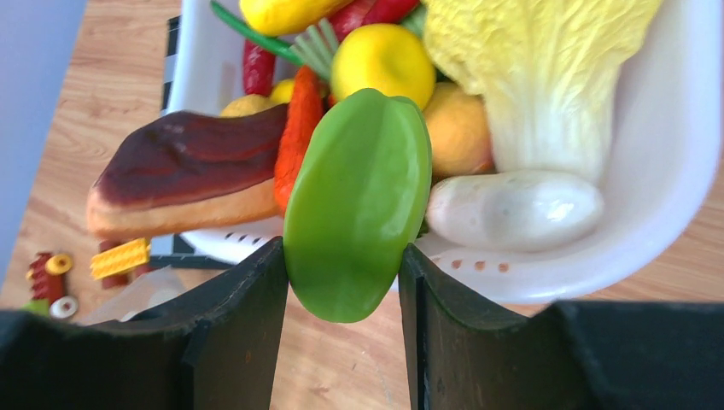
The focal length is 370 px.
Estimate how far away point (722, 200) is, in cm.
26.8
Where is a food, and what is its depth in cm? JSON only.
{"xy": [355, 209], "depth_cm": 12.5}
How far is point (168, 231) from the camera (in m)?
0.231
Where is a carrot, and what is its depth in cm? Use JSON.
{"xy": [305, 111], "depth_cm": 27.4}
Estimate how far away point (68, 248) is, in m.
0.544
